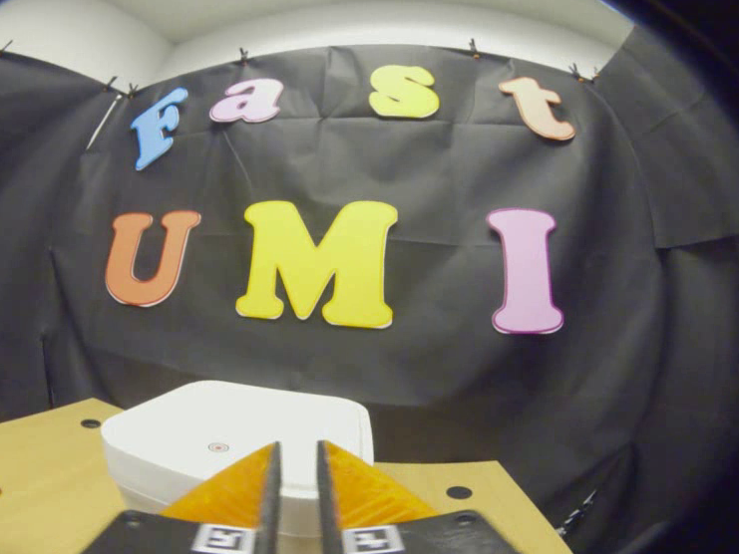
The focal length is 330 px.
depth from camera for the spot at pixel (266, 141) 29.8 in.
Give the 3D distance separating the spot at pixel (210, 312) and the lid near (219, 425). 21.4 in.
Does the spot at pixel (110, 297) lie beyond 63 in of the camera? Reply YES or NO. NO.
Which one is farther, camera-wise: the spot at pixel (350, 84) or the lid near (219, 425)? The spot at pixel (350, 84).
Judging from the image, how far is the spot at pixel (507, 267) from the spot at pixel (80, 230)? 48.4 in.
